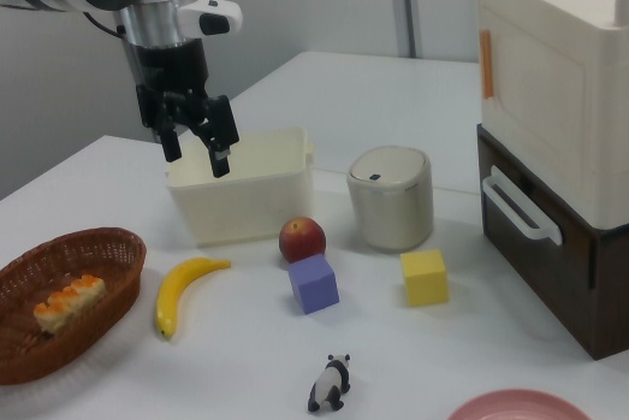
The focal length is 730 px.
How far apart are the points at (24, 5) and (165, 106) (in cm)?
18.6
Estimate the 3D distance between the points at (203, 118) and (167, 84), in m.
0.06
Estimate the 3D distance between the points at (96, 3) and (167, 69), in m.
0.13
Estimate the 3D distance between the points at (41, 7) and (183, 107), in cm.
18.4
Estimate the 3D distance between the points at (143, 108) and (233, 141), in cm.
14.4
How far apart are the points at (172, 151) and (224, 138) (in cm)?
11.9
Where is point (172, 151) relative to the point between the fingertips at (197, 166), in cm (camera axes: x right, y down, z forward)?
-3.7, -2.1, 1.5
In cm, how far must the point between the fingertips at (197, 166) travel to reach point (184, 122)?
6.9
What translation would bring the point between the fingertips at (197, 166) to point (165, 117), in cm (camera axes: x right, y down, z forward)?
-3.0, -5.8, -3.7
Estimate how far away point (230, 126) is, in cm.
86.5
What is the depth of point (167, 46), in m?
0.82
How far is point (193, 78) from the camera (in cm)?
84.5
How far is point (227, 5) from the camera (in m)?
0.83
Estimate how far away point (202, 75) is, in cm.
85.6
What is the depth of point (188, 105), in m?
0.86
